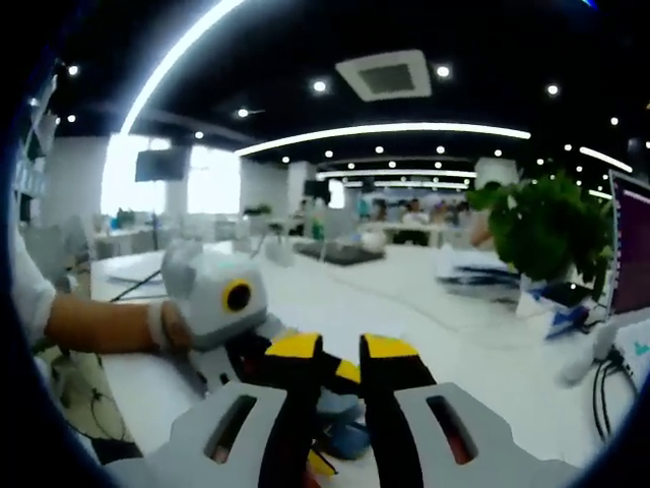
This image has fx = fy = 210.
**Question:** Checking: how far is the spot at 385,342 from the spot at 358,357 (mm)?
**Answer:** 162 mm

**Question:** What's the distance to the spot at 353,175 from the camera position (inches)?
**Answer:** 217.8 in

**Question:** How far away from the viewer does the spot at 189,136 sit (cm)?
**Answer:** 366.6 cm

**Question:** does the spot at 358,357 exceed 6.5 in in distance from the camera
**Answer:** Yes

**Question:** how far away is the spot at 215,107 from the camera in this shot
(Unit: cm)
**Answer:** 295.8 cm

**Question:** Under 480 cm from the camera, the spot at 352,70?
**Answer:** Yes

